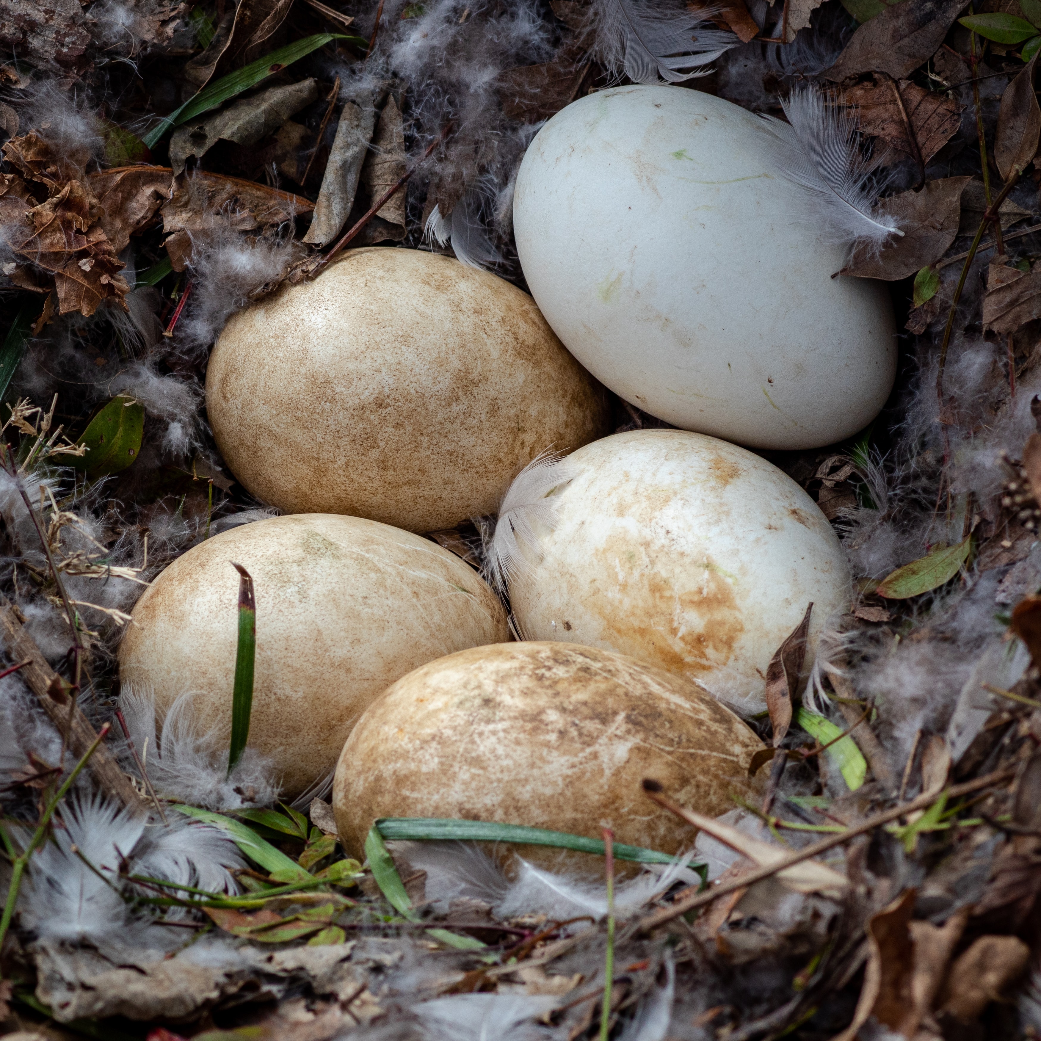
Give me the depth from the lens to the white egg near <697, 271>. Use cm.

Roughly 31.3 centimeters.

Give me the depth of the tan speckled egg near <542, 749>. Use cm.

Roughly 26.5 centimeters.

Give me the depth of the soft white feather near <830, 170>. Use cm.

Roughly 32.4 centimeters.

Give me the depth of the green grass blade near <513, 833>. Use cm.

Roughly 25.7 centimeters.

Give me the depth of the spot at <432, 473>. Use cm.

Roughly 33.8 centimeters.

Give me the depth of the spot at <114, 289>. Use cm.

Roughly 33.1 centimeters.

